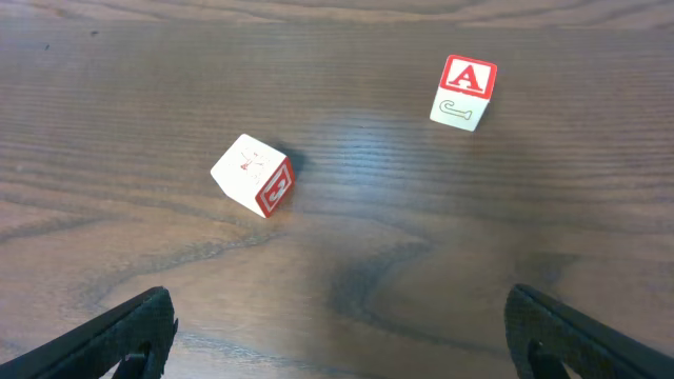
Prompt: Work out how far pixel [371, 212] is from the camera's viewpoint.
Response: That's 19.7 centimetres.

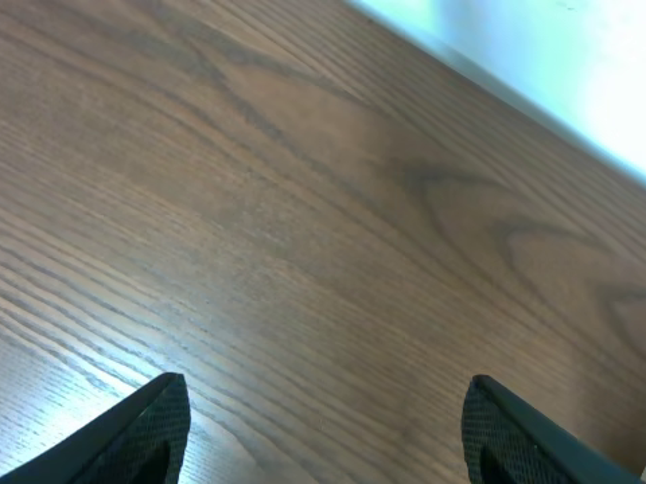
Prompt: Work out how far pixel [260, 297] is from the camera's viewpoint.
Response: That's 33.6 centimetres.

